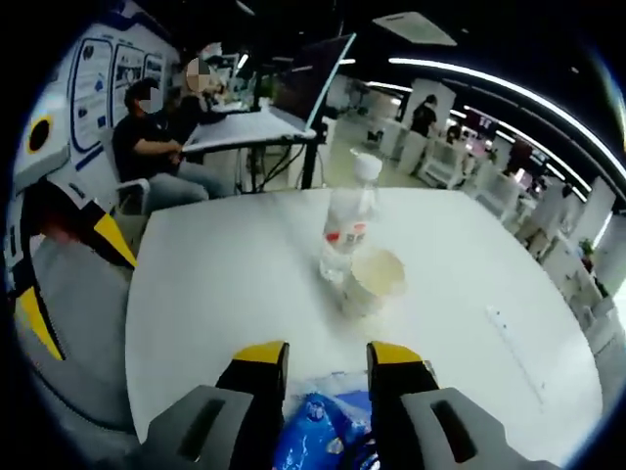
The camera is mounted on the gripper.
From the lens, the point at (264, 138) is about 13.8 inches away.
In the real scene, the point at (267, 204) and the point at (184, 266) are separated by 8.9 inches, point to point.
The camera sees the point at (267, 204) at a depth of 17.1 inches.
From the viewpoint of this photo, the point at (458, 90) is 106.1 inches away.
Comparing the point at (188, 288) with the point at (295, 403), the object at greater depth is the point at (188, 288).
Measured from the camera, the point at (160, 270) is 10.1 inches away.
